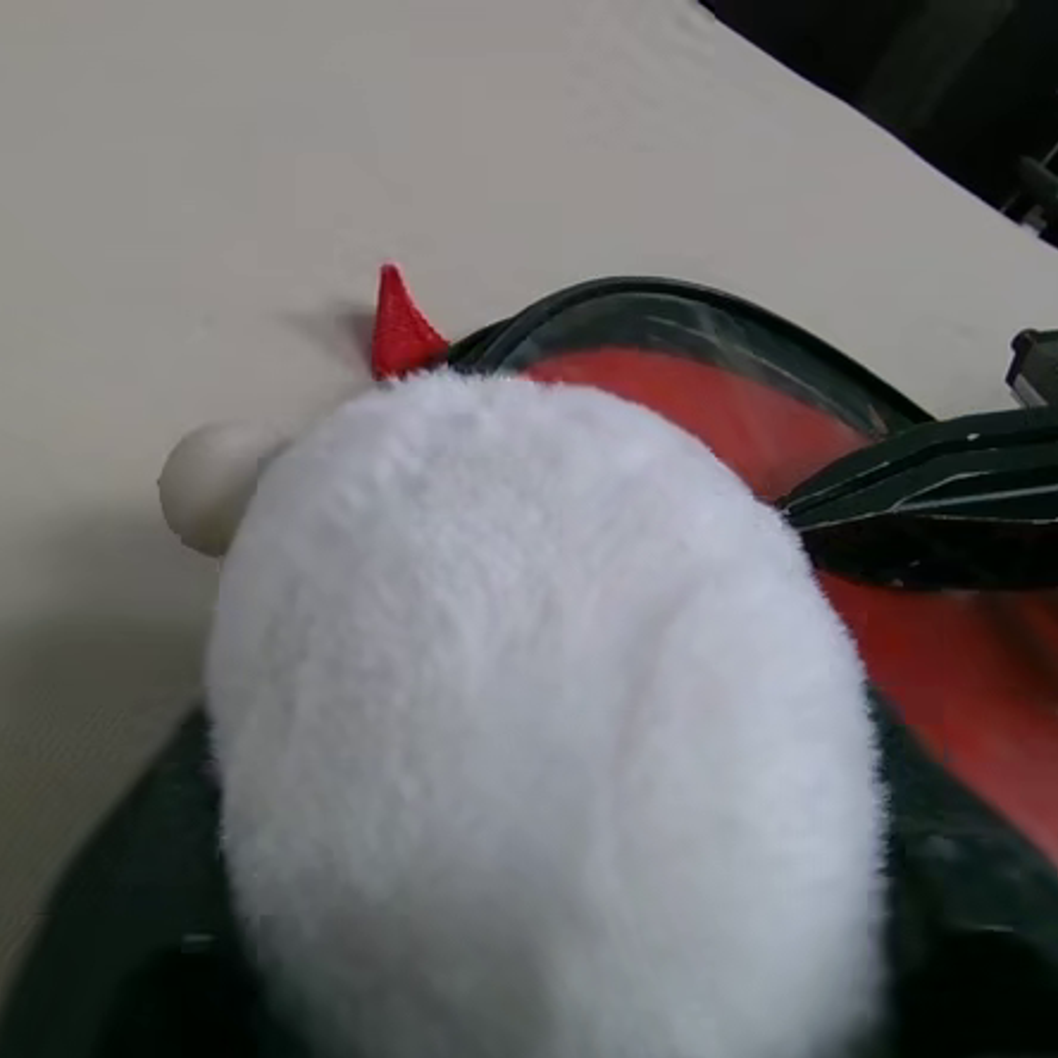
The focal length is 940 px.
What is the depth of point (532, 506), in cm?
6.4
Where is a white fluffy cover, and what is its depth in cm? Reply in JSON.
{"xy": [539, 763], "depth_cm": 5.7}
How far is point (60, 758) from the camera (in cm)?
11.2
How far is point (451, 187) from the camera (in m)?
0.25
